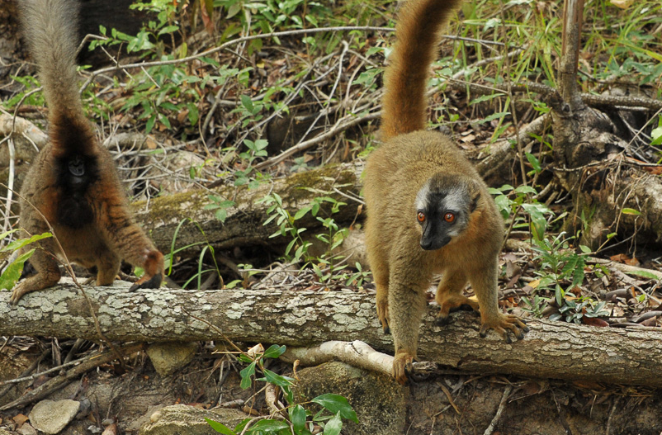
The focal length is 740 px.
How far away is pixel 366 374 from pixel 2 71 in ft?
19.2

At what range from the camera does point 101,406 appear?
432 cm

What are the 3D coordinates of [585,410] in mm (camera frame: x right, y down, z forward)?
(1226, 931, 3475)

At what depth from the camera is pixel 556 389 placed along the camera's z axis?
3535mm

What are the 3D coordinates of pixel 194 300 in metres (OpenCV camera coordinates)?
(-0.73, 0.45, 4.09)

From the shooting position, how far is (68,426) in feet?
14.0

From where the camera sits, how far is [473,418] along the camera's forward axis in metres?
3.59

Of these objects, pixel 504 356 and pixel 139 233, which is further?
pixel 139 233

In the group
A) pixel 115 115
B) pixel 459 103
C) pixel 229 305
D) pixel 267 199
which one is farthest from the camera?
pixel 115 115

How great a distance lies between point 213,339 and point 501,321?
1.59 metres

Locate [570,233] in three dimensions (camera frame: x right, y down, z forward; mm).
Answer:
(1622, 106, 4896)

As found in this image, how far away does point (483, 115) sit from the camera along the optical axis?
5.79m

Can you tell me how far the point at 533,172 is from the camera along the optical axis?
5.04m

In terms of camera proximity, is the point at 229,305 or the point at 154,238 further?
the point at 154,238

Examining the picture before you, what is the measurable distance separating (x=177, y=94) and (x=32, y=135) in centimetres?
124

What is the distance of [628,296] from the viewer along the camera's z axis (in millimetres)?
4061

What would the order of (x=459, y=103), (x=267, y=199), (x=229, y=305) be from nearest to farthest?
(x=229, y=305) < (x=267, y=199) < (x=459, y=103)

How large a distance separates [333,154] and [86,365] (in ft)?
8.47

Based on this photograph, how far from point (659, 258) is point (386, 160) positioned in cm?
191

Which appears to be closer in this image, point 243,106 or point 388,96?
point 388,96

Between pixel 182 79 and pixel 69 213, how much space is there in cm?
203

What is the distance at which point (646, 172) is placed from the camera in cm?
464

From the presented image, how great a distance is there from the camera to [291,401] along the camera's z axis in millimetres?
3172
